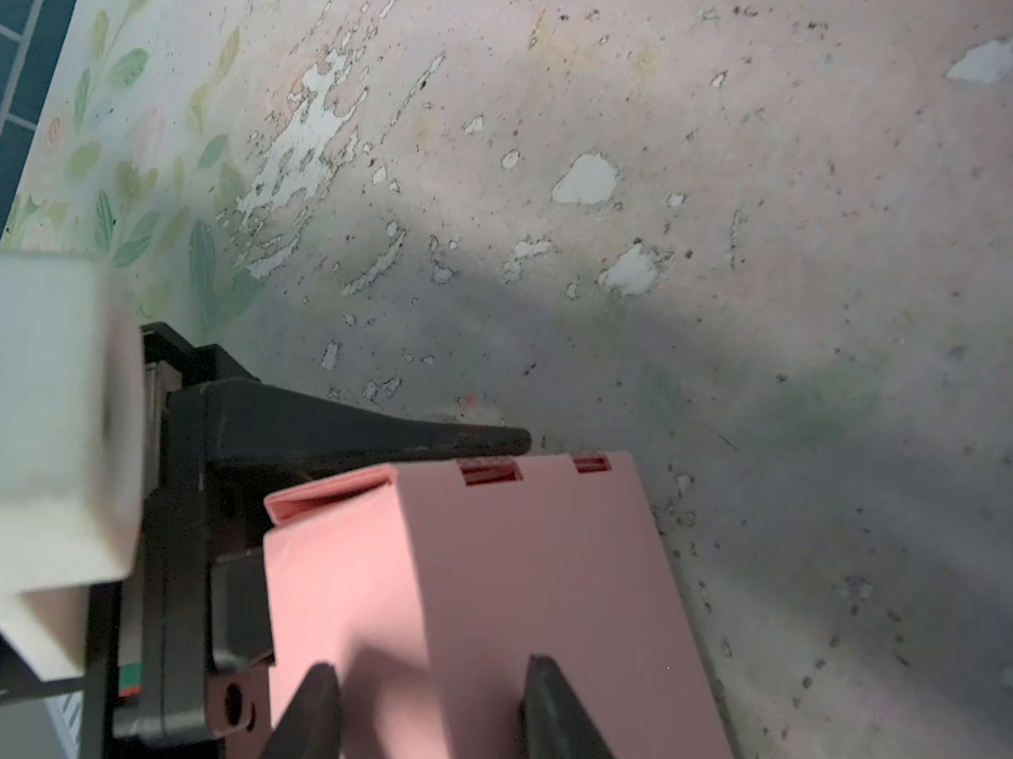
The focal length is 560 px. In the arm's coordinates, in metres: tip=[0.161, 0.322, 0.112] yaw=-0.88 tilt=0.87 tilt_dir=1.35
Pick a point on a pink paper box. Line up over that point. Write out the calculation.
Pink paper box: at (442, 569)
Spot straight below the gripper: (419, 691)
Gap right in the picture ≈ 0.005 m
Gap up in the picture ≈ 0.020 m
Picture right, in the arm's axes = (cos(yaw), sin(yaw)) = (cos(-0.88), sin(-0.88)) = (0.637, -0.771)
Picture up, in the arm's axes = (-sin(yaw), cos(yaw)) = (0.771, 0.637)
Move = gap right × picture right + gap up × picture up = 0.005 × (0.637, -0.771) + 0.020 × (0.771, 0.637) = (0.019, 0.009) m
Target = tip + move = (0.161, 0.322) + (0.019, 0.009) = (0.180, 0.331) m
Distance to move = √(0.019² + 0.009²) = 0.021 m
Lined up to begin with (within 0.02 m)? 0.021 ≥ 0.02, so no
